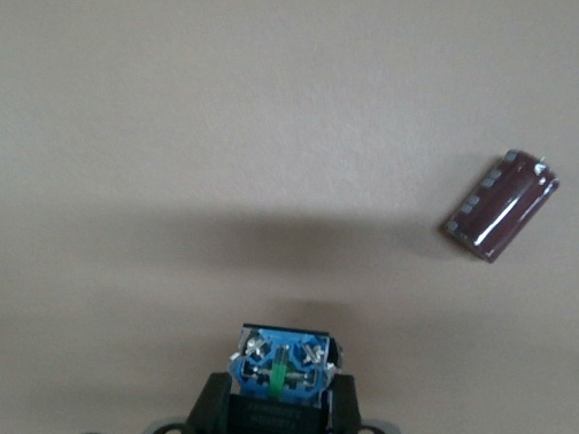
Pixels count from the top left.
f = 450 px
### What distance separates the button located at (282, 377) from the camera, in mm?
152mm from the camera.

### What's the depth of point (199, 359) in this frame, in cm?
Around 24.7cm.

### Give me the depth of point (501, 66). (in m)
Maybe 0.226m.

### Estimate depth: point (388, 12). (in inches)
That's 9.0in.

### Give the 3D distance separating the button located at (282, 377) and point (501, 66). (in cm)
They're about 18.9cm apart.

